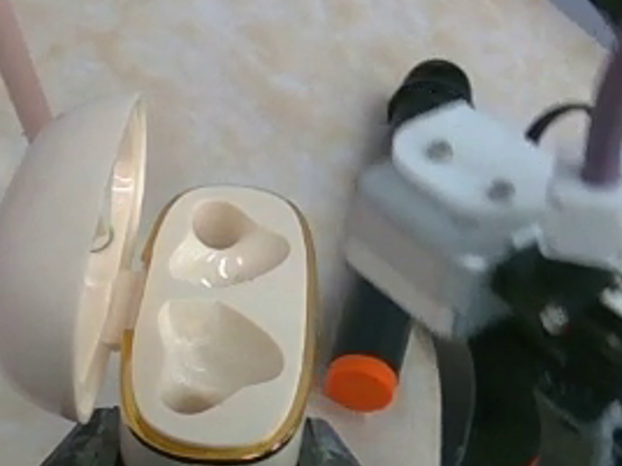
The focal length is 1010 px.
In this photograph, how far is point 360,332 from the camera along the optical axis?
478 mm

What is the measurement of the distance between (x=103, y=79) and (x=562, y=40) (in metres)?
0.39

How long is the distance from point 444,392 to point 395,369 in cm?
15.0

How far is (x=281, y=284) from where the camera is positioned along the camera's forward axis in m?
0.13

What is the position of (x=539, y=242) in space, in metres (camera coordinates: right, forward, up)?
(0.048, 0.223, -0.002)

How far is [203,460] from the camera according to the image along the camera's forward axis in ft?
0.35

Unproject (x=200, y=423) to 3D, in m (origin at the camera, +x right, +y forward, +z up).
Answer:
(-0.012, 0.110, -0.021)

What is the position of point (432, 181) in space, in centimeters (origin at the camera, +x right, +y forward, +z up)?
(2.6, 22.9, 1.1)

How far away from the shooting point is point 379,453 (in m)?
0.47

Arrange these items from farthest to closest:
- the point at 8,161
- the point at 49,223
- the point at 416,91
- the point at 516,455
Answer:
the point at 416,91, the point at 8,161, the point at 516,455, the point at 49,223

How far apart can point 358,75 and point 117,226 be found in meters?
0.54

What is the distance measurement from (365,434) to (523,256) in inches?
10.69

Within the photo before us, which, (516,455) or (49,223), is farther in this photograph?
(516,455)

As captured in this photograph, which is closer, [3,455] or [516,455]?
[516,455]

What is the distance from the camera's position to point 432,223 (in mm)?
226

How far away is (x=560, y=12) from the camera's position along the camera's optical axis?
0.82 meters

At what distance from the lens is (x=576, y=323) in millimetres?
253

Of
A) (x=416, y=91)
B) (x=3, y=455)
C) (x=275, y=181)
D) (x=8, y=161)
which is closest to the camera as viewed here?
(x=3, y=455)

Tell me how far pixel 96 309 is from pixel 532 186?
0.14 metres

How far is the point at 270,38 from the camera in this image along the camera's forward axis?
635mm

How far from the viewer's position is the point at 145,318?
12.1 centimetres

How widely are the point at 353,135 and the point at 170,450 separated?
51.3 cm

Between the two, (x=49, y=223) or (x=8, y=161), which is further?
(x=8, y=161)
